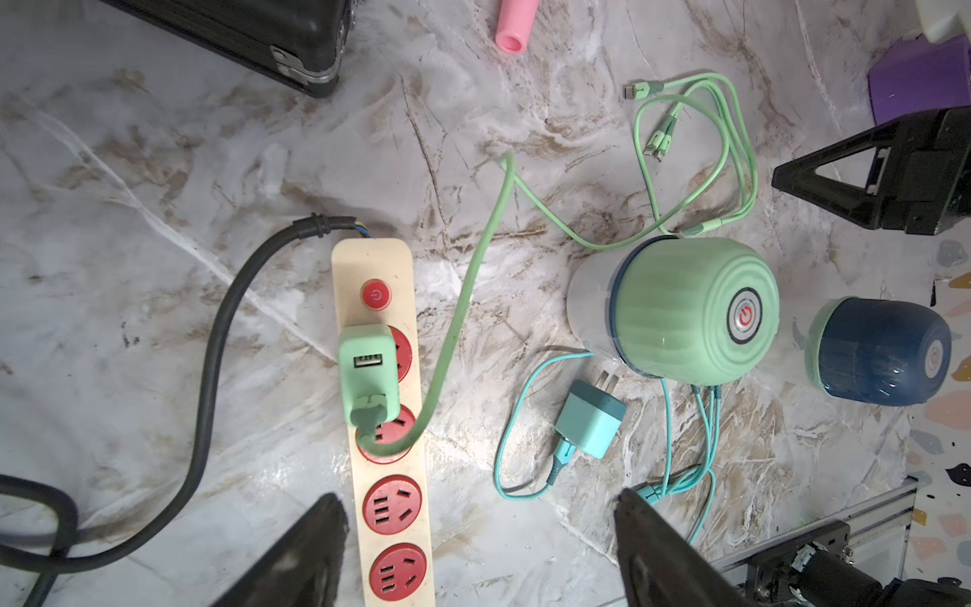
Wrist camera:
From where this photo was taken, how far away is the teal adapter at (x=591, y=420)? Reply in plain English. The distance from the camera to the teal adapter at (x=591, y=420) comes out to 10 in.
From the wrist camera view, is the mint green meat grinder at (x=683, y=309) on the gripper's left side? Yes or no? no
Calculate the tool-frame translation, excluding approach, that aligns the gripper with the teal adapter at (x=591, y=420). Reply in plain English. The in-plane displacement from the gripper axis to the teal adapter at (x=591, y=420) amounts to 3 in to the right and 4 in down.
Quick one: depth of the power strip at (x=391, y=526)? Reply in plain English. The power strip at (x=391, y=526) lies at roughly 9 in from the camera.
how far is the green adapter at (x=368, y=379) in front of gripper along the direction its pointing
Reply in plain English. Depth-wise, along the approach, the green adapter at (x=368, y=379) lies in front of the fingers by 3 in.
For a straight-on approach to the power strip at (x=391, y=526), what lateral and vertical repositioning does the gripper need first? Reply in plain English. You point straight at the power strip at (x=391, y=526) after moving 2 in to the left and 5 in down.
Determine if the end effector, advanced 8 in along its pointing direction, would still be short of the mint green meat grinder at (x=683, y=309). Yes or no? no
